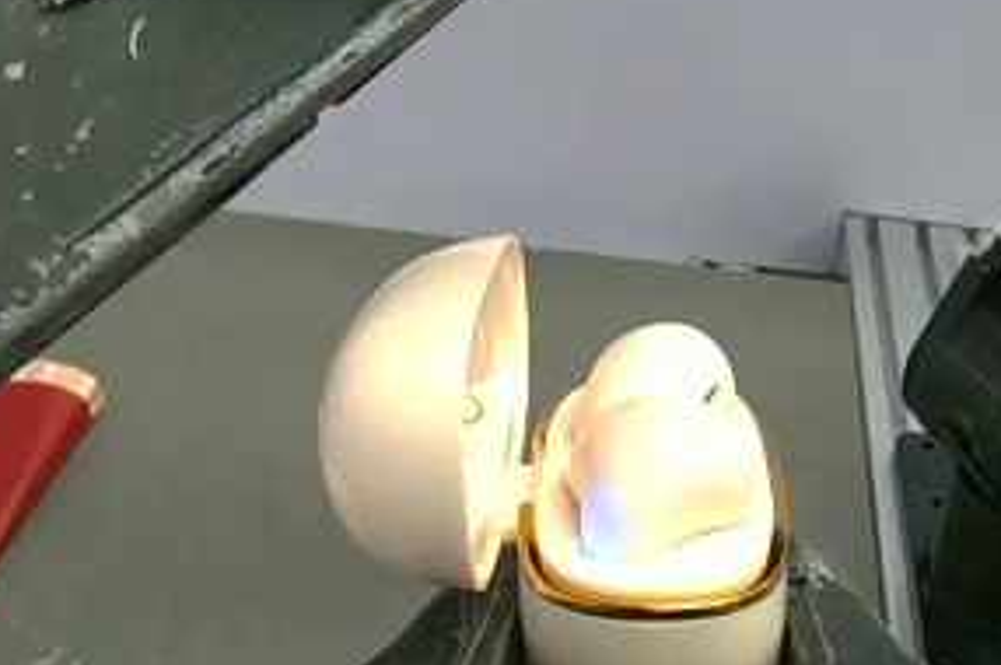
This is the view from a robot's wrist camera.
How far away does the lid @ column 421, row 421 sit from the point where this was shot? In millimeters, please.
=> 104
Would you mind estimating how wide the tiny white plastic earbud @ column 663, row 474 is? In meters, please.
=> 0.014
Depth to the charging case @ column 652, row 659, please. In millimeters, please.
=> 105
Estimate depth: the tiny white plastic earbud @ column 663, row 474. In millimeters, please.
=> 108
